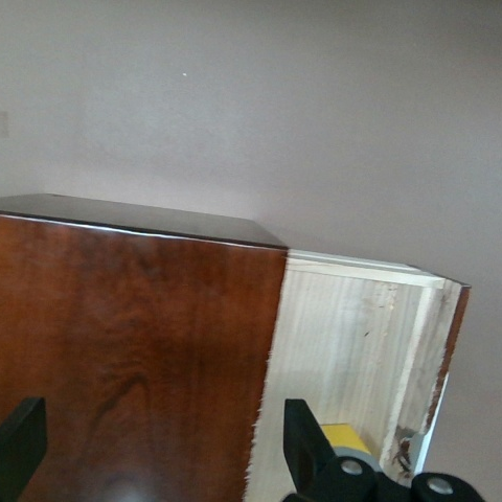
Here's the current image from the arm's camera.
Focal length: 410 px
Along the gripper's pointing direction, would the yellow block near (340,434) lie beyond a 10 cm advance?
Yes
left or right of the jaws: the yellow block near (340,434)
Right, no doubt.
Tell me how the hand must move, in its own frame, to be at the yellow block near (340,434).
Go 16.2 cm to the right, 14.1 cm down and 23.5 cm forward.
